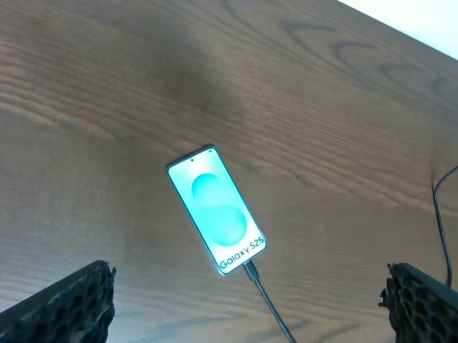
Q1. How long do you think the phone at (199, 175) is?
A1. 148 mm.

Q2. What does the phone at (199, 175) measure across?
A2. 68 mm.

